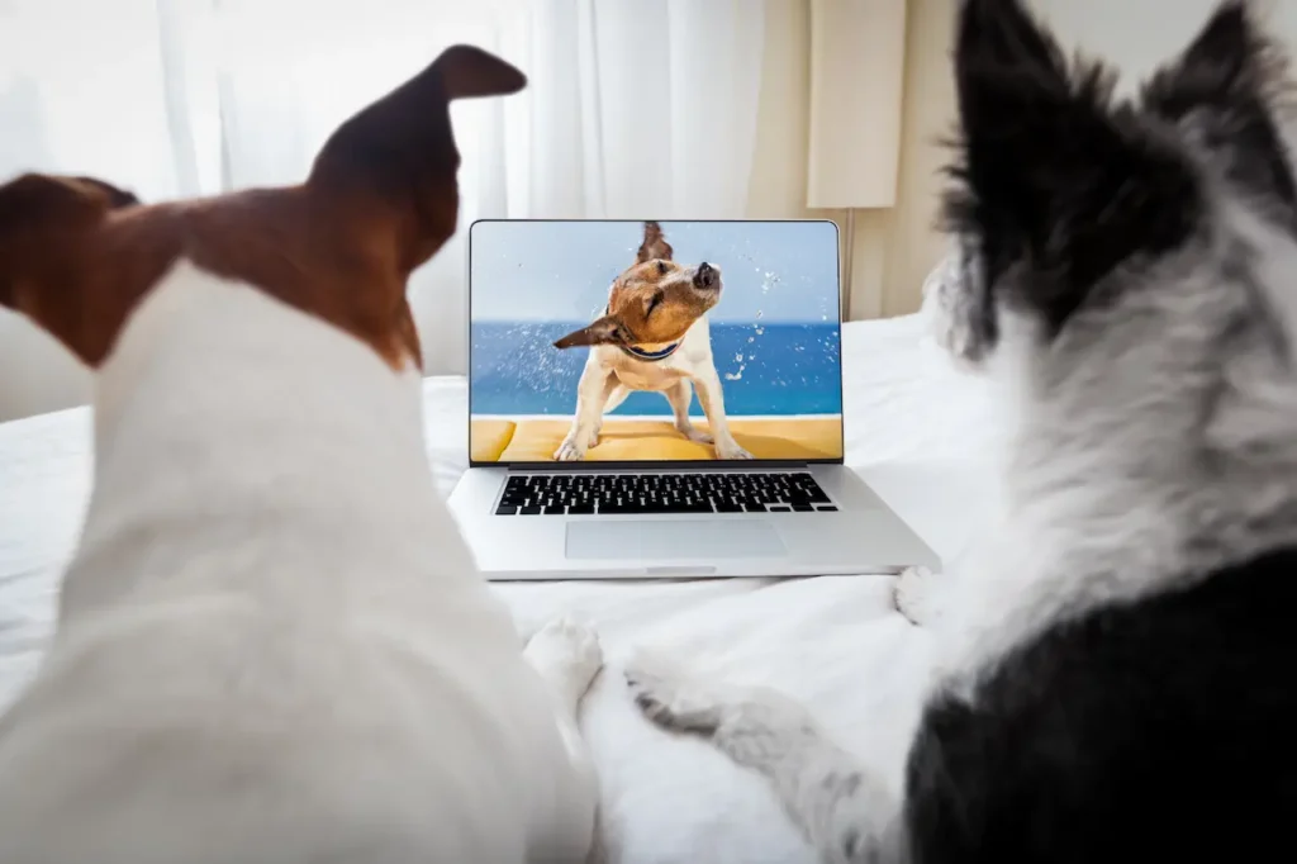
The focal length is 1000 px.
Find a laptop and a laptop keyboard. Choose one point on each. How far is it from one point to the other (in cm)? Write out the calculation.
Laptop: at (664, 407), depth: about 82.8 cm
Laptop keyboard: at (659, 494), depth: about 80.9 cm
Gap in the image plane: about 7.2 cm
Depth gap = 82.8 - 80.9 = 1.9 cm
Total distance = sqrt(gap in the image plane^2 + depth gap^2) = sqrt(7.2^2 + 1.9^2) = 7.4 cm
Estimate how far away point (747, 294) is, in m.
0.924
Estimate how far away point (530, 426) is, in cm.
89.3
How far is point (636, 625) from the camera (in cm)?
66.6
